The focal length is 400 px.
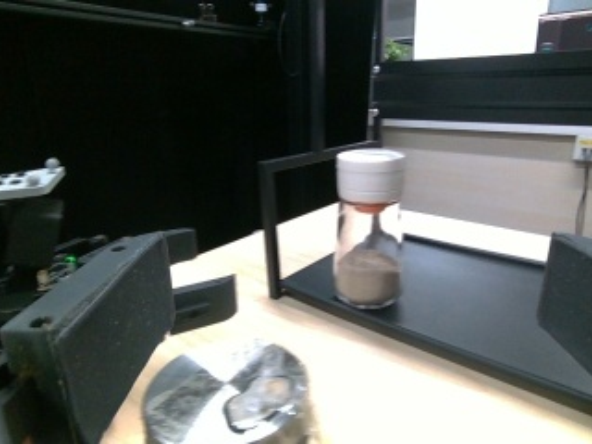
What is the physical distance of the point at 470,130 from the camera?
184.3 centimetres

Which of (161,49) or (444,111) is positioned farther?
(161,49)

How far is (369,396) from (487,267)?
0.276 meters

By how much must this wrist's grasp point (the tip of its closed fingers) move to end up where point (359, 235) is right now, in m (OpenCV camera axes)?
(0.048, 0.007, 0.284)

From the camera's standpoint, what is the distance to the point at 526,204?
1734mm

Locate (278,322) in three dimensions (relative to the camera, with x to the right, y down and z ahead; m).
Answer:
(-0.018, 0.108, 0.433)

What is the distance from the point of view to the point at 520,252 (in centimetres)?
57.4

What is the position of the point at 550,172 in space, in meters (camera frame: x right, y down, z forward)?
(1.084, -0.209, 1.647)

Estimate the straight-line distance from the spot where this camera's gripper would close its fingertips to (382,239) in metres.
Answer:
0.289

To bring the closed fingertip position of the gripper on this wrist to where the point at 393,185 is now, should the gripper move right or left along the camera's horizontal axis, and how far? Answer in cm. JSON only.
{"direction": "right", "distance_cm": 7.5}

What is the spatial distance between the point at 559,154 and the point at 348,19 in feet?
3.368

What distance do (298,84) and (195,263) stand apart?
4.891ft

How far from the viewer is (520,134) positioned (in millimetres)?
1697

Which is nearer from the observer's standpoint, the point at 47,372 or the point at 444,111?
the point at 47,372

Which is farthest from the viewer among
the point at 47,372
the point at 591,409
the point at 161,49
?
the point at 161,49

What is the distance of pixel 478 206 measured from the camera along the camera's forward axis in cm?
188.2

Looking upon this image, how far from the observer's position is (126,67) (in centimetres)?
127.5

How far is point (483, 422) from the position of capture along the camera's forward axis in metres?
0.286

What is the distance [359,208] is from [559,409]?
0.228 m

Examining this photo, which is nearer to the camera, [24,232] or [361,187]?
[24,232]

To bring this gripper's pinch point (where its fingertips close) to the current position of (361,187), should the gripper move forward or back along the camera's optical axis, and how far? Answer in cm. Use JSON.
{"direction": "forward", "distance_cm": 25.5}

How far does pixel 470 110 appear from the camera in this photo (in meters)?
0.459

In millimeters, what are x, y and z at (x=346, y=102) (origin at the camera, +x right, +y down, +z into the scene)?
(203, -471, 1582)

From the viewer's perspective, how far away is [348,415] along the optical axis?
0.298m

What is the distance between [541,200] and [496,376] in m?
1.649

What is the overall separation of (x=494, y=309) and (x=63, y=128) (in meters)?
1.170

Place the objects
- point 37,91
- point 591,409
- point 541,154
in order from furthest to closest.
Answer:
1. point 541,154
2. point 37,91
3. point 591,409
